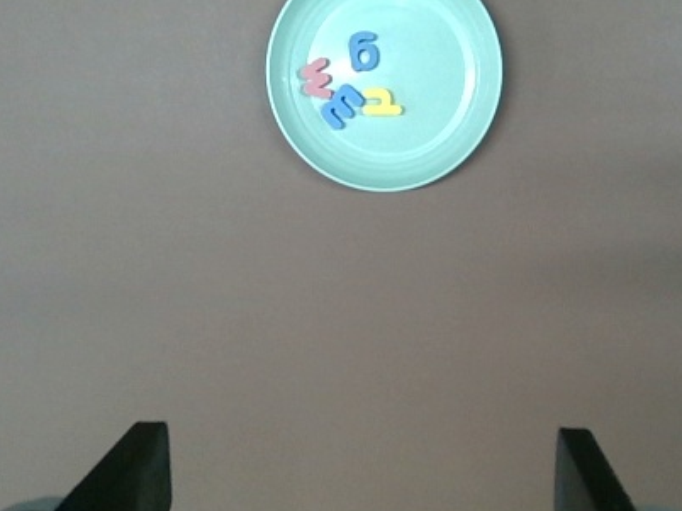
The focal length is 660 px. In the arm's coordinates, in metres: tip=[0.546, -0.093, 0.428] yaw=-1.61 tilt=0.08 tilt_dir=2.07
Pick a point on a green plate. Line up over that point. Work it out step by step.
Green plate: at (384, 75)
Going straight down, the gripper lands at: (429, 216)
Error right in the image ≈ -0.037 m
Error up in the image ≈ 0.126 m
Image right, in the arm's axes = (cos(yaw), sin(yaw)) = (cos(-1.61), sin(-1.61)) = (-0.039, -0.999)
Image up, in the arm's axes = (-sin(yaw), cos(yaw)) = (0.999, -0.039)
Move = error right · image right + error up · image up = -0.037 · (-0.039, -0.999) + 0.126 · (0.999, -0.039) = (0.127, 0.032) m
New position = tip + move = (0.546, -0.093) + (0.127, 0.032) = (0.673, -0.061) m
Distance to move = √(0.127² + 0.032²) = 0.131 m
Lined up to begin with (within 0.02 m)? 0.131 ≥ 0.02, so no
